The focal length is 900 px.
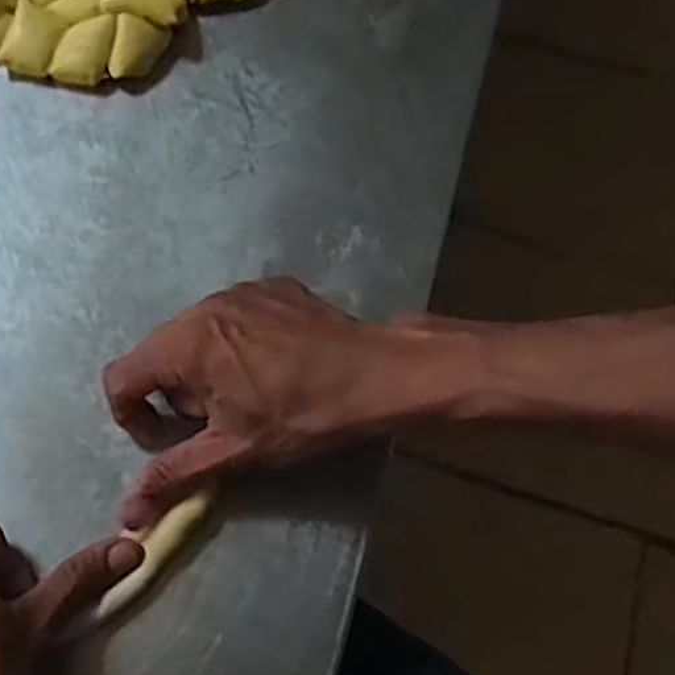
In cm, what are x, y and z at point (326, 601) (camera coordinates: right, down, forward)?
(-0.6, 12.2, 43.2)

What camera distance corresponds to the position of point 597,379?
1.168 ft

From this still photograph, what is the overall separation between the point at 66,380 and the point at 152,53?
0.675 ft

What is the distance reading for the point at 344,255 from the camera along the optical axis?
0.502 meters

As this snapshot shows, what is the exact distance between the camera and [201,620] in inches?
16.64

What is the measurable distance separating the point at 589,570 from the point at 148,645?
1015 mm

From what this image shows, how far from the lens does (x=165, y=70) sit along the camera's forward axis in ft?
1.749

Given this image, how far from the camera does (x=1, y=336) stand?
18.27 inches

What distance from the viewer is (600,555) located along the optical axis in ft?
4.253

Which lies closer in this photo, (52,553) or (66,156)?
(52,553)

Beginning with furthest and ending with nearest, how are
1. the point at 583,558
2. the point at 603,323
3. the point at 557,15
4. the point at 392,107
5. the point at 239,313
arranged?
the point at 557,15
the point at 583,558
the point at 392,107
the point at 239,313
the point at 603,323

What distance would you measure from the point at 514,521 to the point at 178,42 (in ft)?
3.343

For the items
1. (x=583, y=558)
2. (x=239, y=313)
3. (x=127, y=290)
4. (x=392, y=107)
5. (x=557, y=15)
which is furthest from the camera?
(x=557, y=15)

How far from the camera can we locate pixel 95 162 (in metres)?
0.509

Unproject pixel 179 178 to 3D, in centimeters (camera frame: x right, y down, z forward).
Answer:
(-9.0, -9.1, 50.9)

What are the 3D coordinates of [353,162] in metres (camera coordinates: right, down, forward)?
(0.009, -0.101, 0.519)

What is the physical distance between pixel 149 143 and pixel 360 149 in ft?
0.404

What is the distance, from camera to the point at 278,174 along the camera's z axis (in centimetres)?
51.6

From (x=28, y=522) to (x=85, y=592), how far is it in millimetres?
57

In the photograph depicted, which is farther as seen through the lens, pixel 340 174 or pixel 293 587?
pixel 340 174

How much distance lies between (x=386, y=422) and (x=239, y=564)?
0.355ft

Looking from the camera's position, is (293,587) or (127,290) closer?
(293,587)

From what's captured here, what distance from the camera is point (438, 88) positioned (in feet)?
1.749
